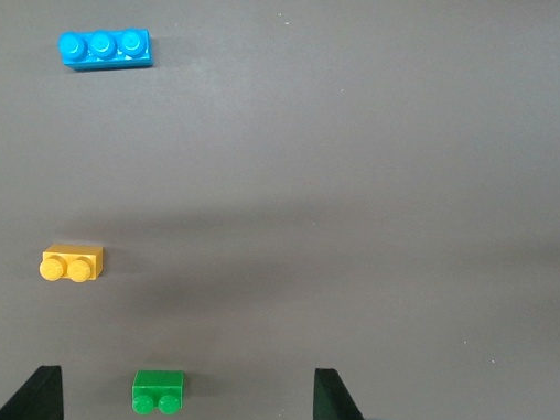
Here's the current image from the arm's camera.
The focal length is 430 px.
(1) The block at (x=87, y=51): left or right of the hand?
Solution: To reach the block at (x=87, y=51), the hand has to go left.
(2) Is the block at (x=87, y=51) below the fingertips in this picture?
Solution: No.
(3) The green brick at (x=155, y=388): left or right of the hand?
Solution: To reach the green brick at (x=155, y=388), the hand has to go left.
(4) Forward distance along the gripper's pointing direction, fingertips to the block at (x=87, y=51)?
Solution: Ignoring sideways offset, the block at (x=87, y=51) is ahead of the fingertips along the gripper's axis by 312 mm.
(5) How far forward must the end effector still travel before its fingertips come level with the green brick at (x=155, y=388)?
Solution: Ignoring sideways offset, the green brick at (x=155, y=388) is ahead of the fingertips along the gripper's axis by 357 mm.
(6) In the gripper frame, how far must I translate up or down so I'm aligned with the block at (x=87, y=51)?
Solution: The gripper's vertical error to the block at (x=87, y=51), expressed in its own frame, is 213 mm up.
